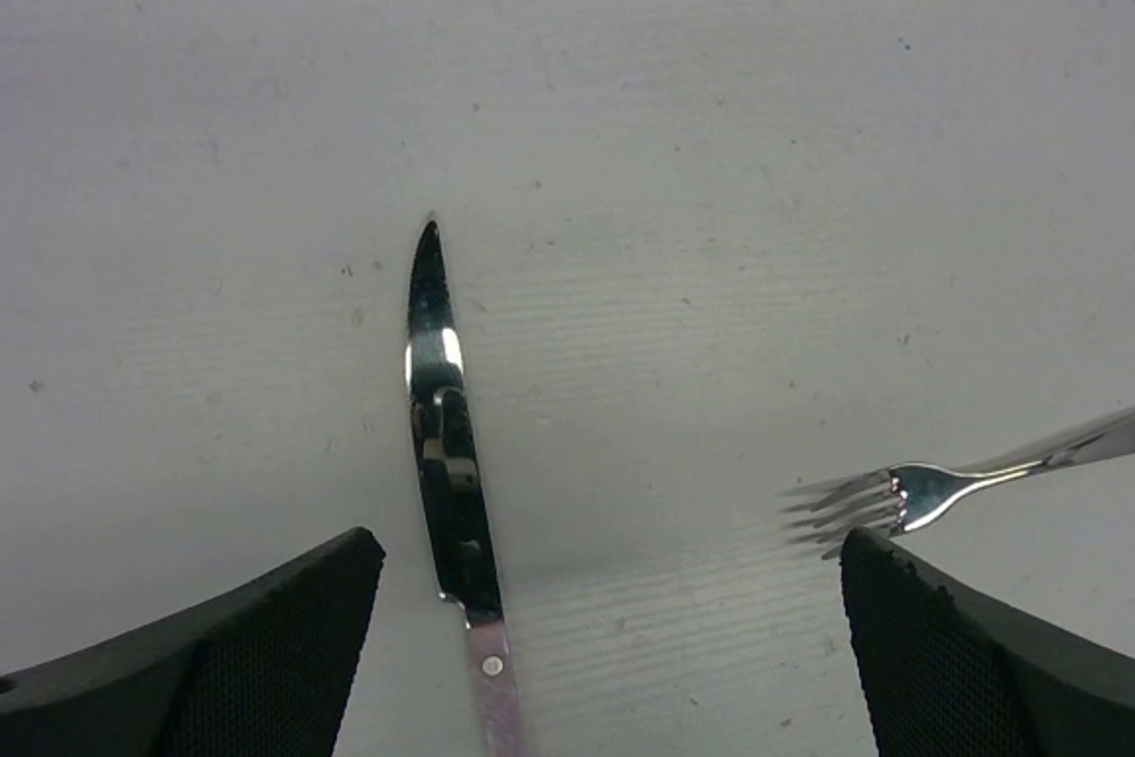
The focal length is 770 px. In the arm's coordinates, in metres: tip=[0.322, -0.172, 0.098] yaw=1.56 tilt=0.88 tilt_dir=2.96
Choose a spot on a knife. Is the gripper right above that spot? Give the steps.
Knife: pixel (448, 468)
Where the gripper would land: (553, 541)
Error right in the image: about -0.031 m
Error up in the image: about 0.022 m
Image right, in the arm's axes = (cos(yaw), sin(yaw)) = (cos(1.56), sin(1.56)) = (0.011, 1.000)
Image up, in the arm's axes = (-sin(yaw), cos(yaw)) = (-1.000, 0.011)
Move = error right * image right + error up * image up = -0.031 * (0.011, 1.000) + 0.022 * (-1.000, 0.011) = (-0.022, -0.031) m
Target = tip + move = (0.322, -0.172) + (-0.022, -0.031) = (0.300, -0.203) m
Distance to move = sqrt((-0.022)^2 + (-0.031)^2) = 0.038 m
Lined up (within 0.02 m)? 0.038 >= 0.02, so no
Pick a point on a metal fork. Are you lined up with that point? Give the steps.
Metal fork: pixel (895, 499)
Where the gripper would land: (553, 541)
Error right in the image: about 0.115 m
Error up in the image: about 0.012 m
Image right, in the arm's axes = (cos(yaw), sin(yaw)) = (cos(1.56), sin(1.56)) = (0.011, 1.000)
Image up, in the arm's axes = (-sin(yaw), cos(yaw)) = (-1.000, 0.011)
Move = error right * image right + error up * image up = 0.115 * (0.011, 1.000) + 0.012 * (-1.000, 0.011) = (-0.011, 0.115) m
Target = tip + move = (0.322, -0.172) + (-0.011, 0.115) = (0.311, -0.057) m
Distance to move = sqrt((-0.011)^2 + 0.115^2) = 0.116 m
Lined up (within 0.02 m)? 0.116 >= 0.02, so no
